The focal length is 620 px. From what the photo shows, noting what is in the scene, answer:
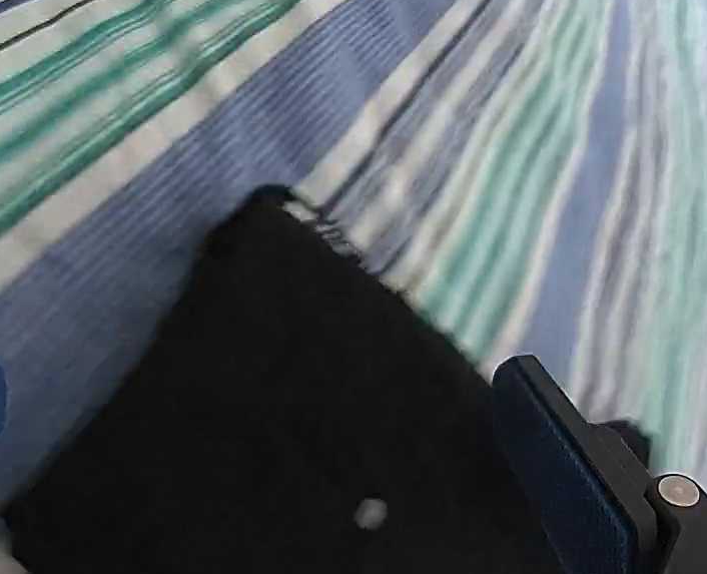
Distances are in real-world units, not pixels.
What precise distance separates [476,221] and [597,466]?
0.890ft

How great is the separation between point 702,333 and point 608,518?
1.694ft

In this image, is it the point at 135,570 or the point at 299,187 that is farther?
the point at 299,187

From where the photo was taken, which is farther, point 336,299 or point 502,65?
point 502,65

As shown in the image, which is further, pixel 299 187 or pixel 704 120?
pixel 704 120

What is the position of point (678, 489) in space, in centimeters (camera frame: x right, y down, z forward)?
(4.9, 3.1, 7.9)

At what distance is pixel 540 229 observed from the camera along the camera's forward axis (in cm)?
38.6

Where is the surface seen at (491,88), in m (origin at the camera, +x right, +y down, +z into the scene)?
(0.097, -0.131, 0.400)

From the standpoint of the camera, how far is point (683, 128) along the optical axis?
2.129 ft

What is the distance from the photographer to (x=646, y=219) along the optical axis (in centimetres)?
49.5

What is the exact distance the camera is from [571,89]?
475mm

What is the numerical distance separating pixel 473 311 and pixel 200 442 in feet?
0.58

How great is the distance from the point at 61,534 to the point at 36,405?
0.04m

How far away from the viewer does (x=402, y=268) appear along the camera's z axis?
0.30m

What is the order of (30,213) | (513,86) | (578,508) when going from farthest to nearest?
(513,86)
(30,213)
(578,508)

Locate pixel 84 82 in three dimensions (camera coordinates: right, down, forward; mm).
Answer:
(-108, -81, 223)

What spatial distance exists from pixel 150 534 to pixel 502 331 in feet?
0.73

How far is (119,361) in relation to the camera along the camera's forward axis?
0.20m

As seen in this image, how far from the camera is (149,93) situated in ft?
0.79

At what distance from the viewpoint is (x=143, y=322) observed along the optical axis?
209 mm

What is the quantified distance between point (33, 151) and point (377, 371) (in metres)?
0.15

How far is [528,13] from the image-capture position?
474 millimetres

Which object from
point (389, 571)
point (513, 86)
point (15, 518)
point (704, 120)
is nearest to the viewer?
point (15, 518)
